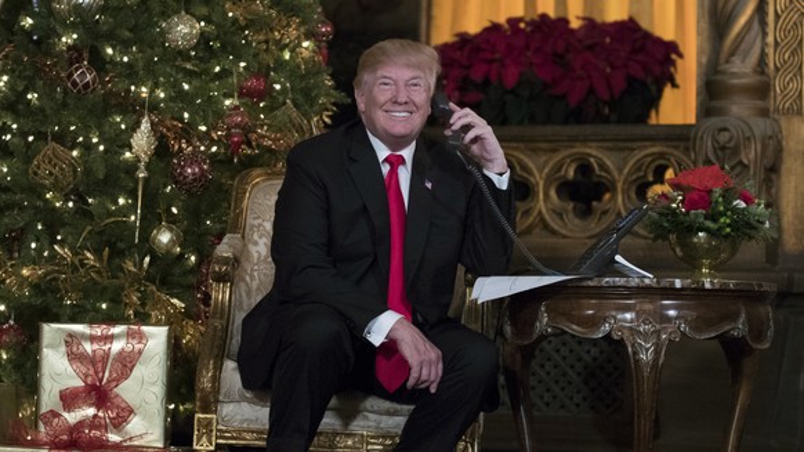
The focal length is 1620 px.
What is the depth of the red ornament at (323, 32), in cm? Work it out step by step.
Edges: (324, 19), (324, 42)
Physical size: about 9.7 cm
Size in pixels = 42 - 19 = 23 px
Distance from the camera = focal length * physical size / size in pixels = 1620 * 9.7 / 23 = 683.2 cm
